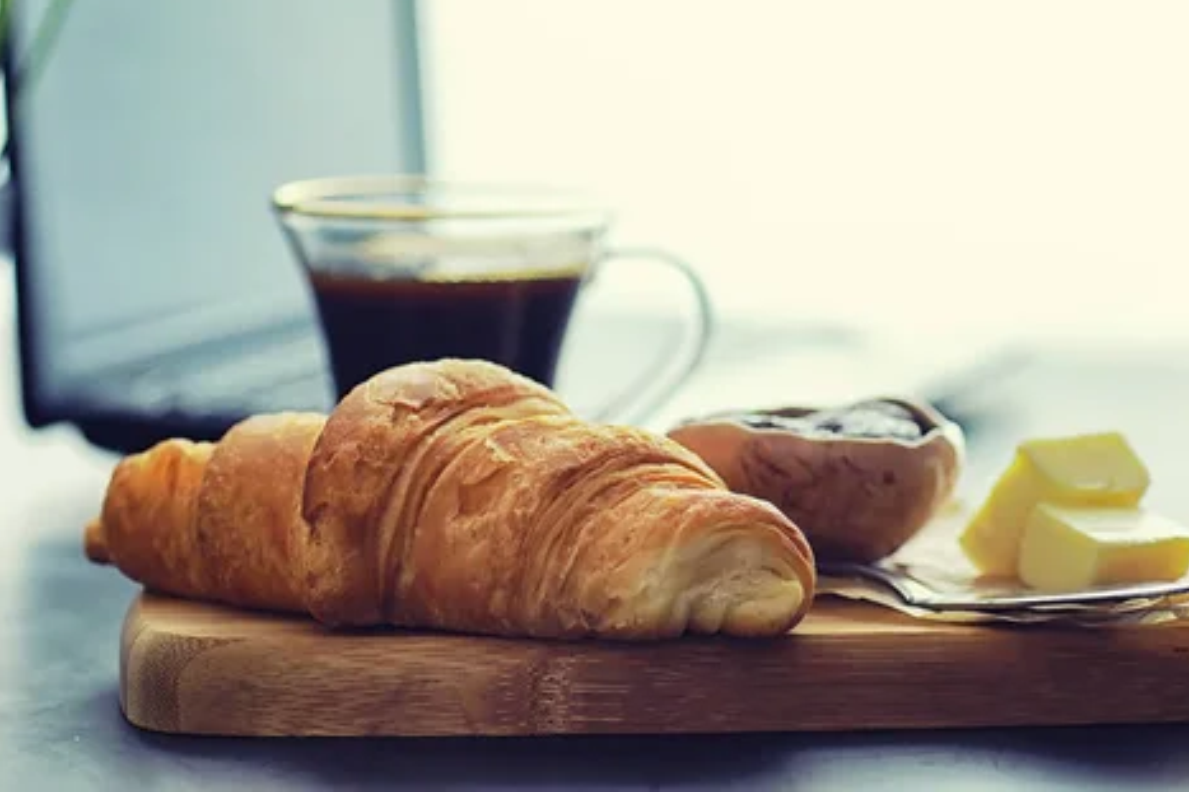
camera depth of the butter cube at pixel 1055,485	75 centimetres
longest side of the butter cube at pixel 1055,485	4 centimetres
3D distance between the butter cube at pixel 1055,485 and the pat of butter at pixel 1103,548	4 centimetres
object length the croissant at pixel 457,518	15 centimetres
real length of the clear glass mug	11 centimetres
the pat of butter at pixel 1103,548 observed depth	72 centimetres
